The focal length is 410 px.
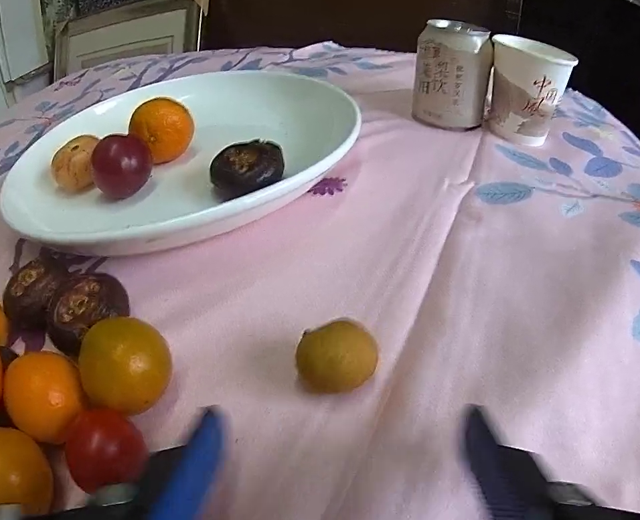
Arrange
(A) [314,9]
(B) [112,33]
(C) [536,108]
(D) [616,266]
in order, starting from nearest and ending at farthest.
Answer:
(D) [616,266]
(C) [536,108]
(A) [314,9]
(B) [112,33]

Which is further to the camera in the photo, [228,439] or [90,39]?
[90,39]

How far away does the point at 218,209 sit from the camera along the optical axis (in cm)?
17.6

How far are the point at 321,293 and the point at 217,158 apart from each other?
10.5 centimetres

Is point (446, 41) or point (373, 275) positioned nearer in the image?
point (373, 275)

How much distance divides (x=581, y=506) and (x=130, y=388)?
134 mm

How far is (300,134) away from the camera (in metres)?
0.292

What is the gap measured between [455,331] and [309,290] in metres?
0.067

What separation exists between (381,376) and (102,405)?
103mm

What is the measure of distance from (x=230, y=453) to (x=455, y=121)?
0.301 m

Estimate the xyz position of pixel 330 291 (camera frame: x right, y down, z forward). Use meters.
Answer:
(0.005, 0.014, 0.186)

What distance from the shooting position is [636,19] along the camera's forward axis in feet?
2.096

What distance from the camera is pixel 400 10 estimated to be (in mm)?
918

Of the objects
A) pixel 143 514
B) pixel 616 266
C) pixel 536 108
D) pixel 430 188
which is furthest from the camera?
pixel 536 108

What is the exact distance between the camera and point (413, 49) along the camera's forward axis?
3.176 ft

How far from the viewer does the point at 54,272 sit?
0.174 meters

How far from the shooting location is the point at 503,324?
0.524 ft

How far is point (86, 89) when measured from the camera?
19.22 inches

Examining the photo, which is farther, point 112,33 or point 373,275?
point 112,33

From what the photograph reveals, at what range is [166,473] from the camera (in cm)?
7.8

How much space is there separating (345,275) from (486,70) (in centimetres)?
22.8

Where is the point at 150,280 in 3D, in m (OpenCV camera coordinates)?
(-0.084, 0.008, 0.194)

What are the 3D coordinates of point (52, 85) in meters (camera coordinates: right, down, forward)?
(-0.465, -0.316, 0.562)
